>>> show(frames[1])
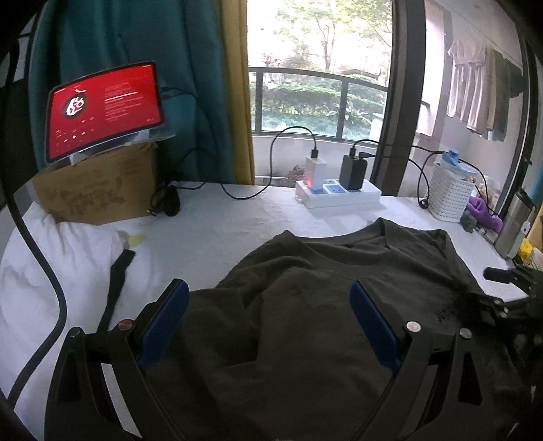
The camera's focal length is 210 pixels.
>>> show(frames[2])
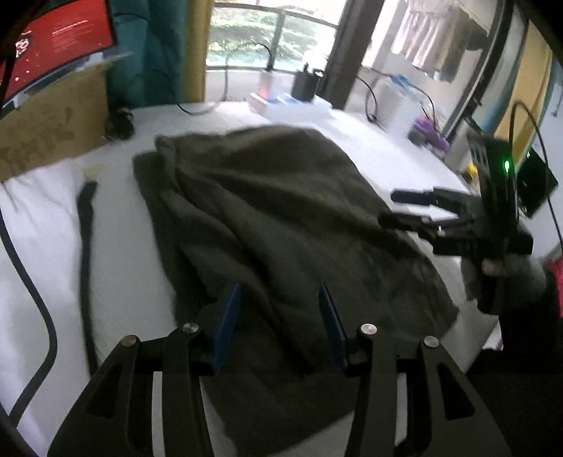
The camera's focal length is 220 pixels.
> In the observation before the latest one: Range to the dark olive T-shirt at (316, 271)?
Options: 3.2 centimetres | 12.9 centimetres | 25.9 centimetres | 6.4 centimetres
25.9 centimetres
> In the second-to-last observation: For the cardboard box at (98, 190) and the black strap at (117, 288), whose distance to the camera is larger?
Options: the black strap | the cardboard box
the cardboard box
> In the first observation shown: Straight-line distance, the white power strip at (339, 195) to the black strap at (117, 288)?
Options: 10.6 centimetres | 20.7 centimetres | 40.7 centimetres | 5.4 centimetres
40.7 centimetres
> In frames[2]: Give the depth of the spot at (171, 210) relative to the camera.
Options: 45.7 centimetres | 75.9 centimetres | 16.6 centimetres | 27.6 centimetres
16.6 centimetres
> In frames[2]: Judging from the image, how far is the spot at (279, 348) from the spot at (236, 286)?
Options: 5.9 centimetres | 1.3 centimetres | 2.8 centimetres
5.9 centimetres
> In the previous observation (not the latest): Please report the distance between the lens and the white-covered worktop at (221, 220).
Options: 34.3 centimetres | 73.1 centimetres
34.3 centimetres
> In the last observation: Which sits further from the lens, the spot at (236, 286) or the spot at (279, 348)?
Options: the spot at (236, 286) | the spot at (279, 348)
the spot at (279, 348)
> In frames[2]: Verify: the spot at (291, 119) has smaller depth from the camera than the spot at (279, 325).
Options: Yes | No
No
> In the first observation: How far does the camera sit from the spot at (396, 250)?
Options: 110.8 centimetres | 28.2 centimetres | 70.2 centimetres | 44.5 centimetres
28.2 centimetres
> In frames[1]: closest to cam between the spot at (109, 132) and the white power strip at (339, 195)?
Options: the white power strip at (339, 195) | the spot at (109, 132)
the spot at (109, 132)
